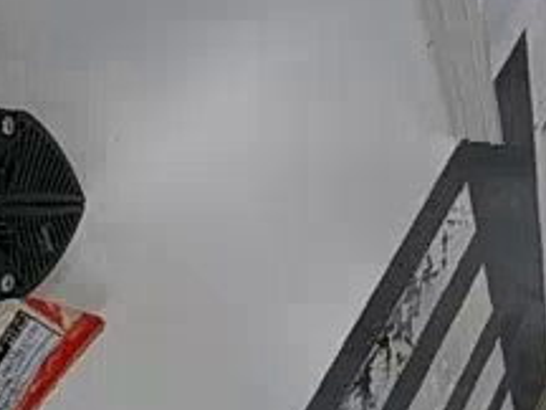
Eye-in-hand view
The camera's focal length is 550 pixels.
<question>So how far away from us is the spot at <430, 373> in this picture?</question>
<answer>That's 2.982 m.</answer>
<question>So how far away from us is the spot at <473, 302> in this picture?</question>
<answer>That's 3.243 m.</answer>
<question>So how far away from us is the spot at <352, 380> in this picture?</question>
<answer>That's 2.280 m.</answer>
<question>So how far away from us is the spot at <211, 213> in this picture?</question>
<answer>That's 0.335 m.</answer>
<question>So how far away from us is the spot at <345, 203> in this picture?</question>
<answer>That's 0.450 m.</answer>
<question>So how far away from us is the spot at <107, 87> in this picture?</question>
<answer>That's 0.260 m.</answer>
